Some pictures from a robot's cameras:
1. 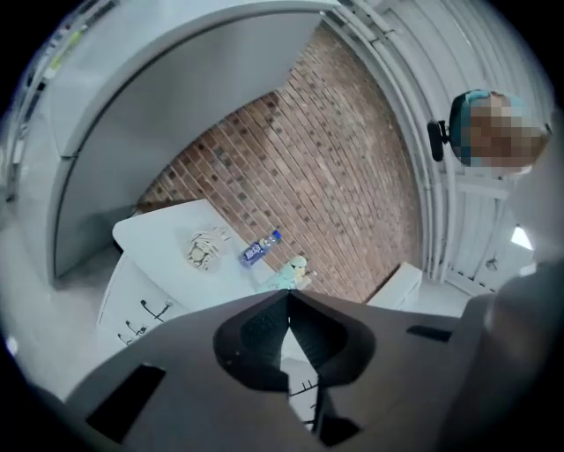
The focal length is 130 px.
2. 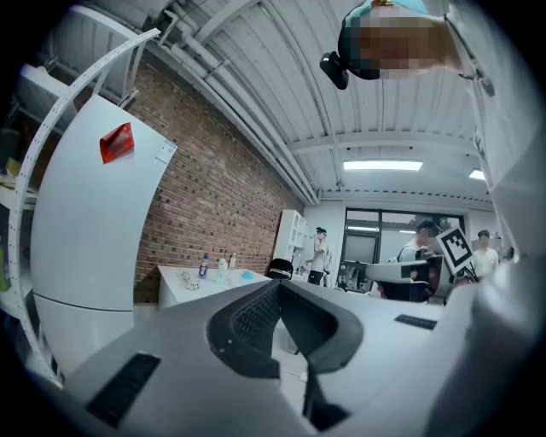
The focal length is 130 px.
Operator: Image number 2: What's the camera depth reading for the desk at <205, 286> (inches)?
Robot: I'd say 32.5 inches.
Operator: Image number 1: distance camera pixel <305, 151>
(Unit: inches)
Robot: Approximately 29.3 inches.
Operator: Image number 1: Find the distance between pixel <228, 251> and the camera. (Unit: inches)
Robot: That's 19.5 inches.
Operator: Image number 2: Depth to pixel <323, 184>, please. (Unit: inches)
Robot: The depth is 121.9 inches.
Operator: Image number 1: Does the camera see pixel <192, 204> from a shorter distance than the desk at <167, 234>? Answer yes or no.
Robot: no
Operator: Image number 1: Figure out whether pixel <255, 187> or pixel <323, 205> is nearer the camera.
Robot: Pixel <255, 187> is closer.
